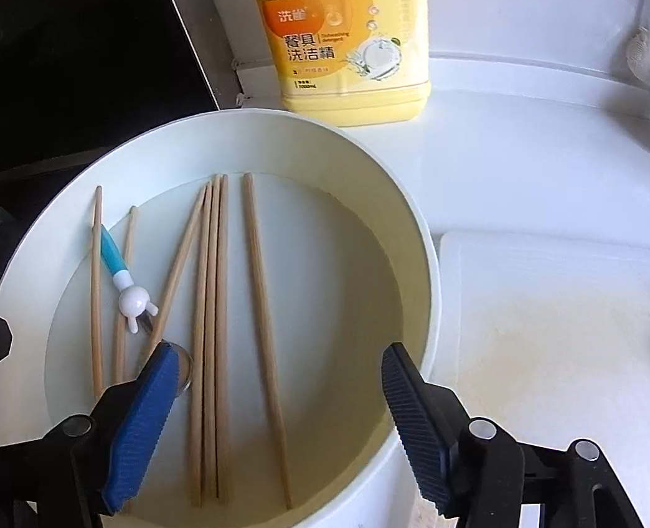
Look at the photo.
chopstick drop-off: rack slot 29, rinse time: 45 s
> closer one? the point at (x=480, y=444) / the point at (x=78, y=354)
The point at (x=480, y=444).
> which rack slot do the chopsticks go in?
Slot 29
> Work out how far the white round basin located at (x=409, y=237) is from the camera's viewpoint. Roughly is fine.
About 196 mm.
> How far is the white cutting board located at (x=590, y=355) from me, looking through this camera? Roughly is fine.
About 196 mm.
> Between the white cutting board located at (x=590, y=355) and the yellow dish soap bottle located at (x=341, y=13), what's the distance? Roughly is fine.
About 292 mm.
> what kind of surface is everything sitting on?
White countertop
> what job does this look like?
Probably washing or picking up utensils
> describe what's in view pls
A gripper with blue-padded jaws is over a round white basin holding wooden chopsticks and a blue-handled utensil, with a yellow detergent bottle behind it and a whitish board to the right.
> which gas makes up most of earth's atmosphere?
Nitrogen
